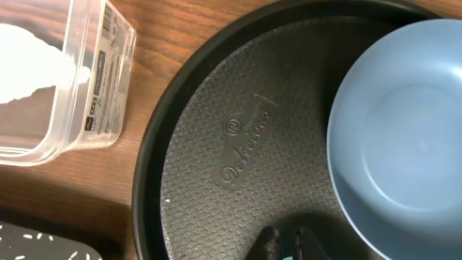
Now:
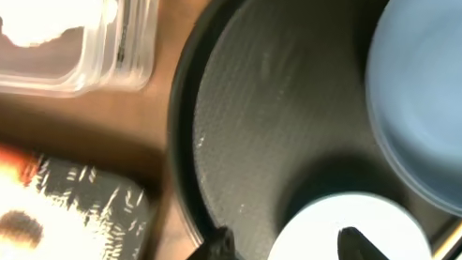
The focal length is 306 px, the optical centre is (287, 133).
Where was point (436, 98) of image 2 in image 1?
[393, 158]
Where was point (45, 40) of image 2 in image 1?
[15, 99]
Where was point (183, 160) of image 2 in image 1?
[148, 218]
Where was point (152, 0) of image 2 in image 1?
[126, 64]
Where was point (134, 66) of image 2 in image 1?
[102, 132]
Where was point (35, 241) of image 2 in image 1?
out of view
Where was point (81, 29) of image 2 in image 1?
[53, 88]
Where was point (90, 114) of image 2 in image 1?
[55, 170]
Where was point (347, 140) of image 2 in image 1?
[311, 198]
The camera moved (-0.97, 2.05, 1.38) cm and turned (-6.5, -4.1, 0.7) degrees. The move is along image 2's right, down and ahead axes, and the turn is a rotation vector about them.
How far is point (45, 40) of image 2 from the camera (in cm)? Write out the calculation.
Match in image 1: (15, 99)
Lens distortion: small
Corrected for the turn = (15, 99) rotated by (6.5, 4.1, -0.7) degrees = (47, 69)
Parallax in y = 69 − 40 = 29 px
Pixels from centre = 69 − 133 = -64 px
Depth = (focal length × move down − pixels from centre × move ahead) ÷ parallax = (306 × 2.05 − (-64) × 1.38) ÷ 29 = (627.3 − (-88.32)) ÷ 29 = 715.62 ÷ 29 = 24.7 cm
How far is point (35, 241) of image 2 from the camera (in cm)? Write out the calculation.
Match in image 1: out of view, so can't triangulate
Estimated depth ≈ 25.6 cm
